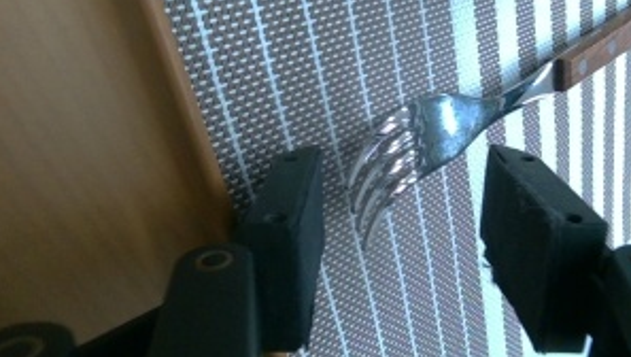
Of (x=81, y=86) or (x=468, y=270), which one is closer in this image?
(x=81, y=86)

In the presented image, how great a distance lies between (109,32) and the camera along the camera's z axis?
3.11 inches

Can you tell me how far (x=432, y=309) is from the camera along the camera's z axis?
0.507ft

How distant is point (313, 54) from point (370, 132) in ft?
0.090

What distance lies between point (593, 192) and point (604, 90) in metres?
0.048

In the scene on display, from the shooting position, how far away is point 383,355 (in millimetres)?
146

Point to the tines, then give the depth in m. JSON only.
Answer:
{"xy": [391, 162], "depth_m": 0.128}

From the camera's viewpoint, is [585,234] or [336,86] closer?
[585,234]

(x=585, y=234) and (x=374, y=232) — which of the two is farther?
(x=374, y=232)

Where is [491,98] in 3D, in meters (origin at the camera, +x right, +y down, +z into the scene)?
(0.058, -0.026, 0.145)

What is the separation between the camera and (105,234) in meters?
0.087

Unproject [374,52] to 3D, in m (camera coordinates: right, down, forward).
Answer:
(0.015, -0.032, 0.116)

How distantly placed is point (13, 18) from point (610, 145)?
22.4 centimetres

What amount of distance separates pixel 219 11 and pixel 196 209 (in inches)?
1.56

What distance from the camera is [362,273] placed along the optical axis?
5.15 inches

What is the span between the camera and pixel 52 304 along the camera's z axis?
3.36 inches

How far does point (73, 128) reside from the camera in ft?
0.263

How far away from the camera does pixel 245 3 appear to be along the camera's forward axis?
0.311ft
